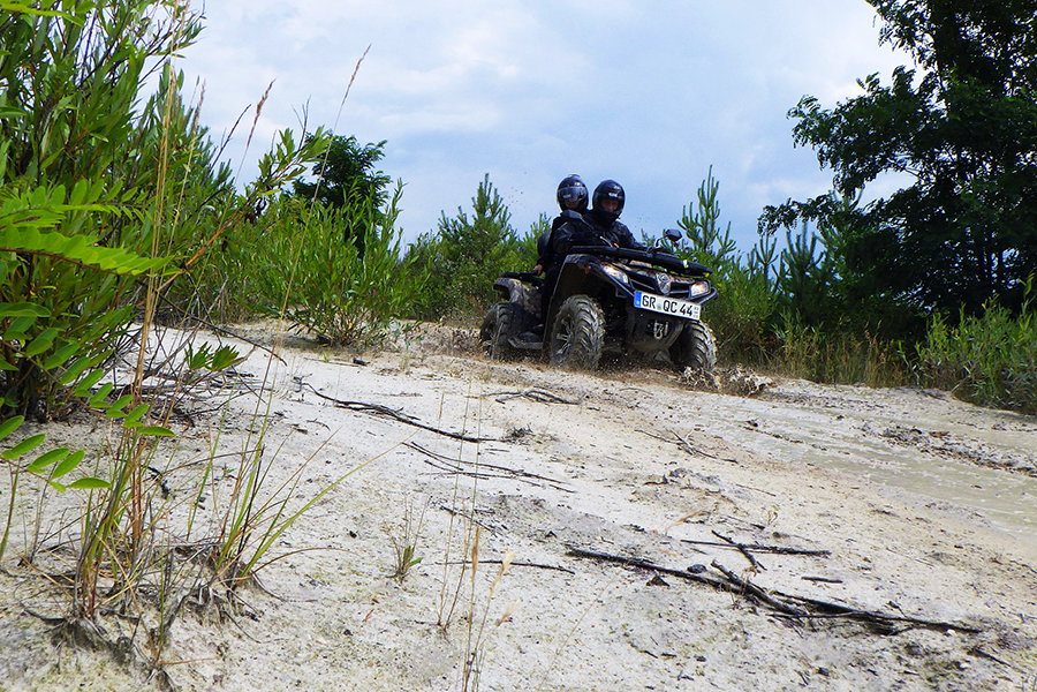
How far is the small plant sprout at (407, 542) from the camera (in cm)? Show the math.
Endpoints: (410, 501), (403, 581)
Physical size ≈ 20.6 cm
Size in pixels = √((410 - 403)² + (581 - 501)²) = 80 px
Focal length ≈ 780 px
Distance from the camera = focal length × physical size / size in pixels = 780 × 20.6 / 80 = 200.9 cm
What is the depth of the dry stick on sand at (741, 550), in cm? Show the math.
Endpoints: (714, 530), (763, 571)
Physical size ≈ 19.3 cm
Size in pixels = √((763 - 714)² + (571 - 530)²) = 64 px
Distance from the camera = focal length × physical size / size in pixels = 780 × 19.3 / 64 = 235.2 cm
